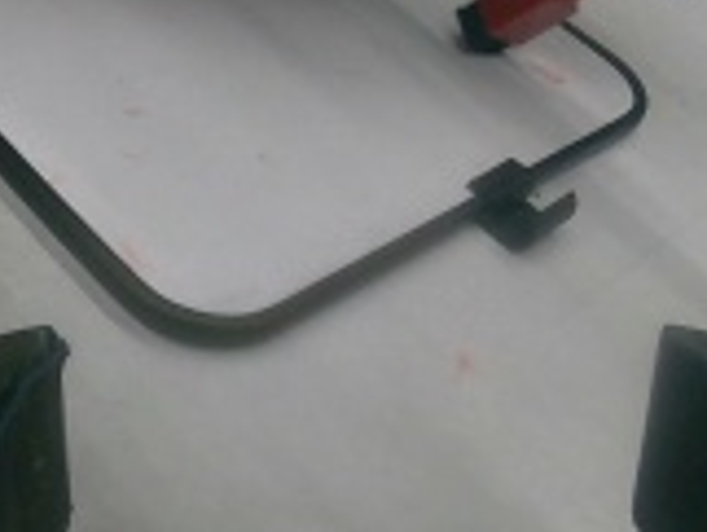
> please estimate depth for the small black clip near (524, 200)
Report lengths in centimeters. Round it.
21cm
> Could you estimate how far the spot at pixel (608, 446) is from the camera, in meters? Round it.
0.18m
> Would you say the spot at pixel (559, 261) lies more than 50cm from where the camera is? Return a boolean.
false
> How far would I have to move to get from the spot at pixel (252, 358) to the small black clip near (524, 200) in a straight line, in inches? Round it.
3in
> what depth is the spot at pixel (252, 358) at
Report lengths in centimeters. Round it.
16cm
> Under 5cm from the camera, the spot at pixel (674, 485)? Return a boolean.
false
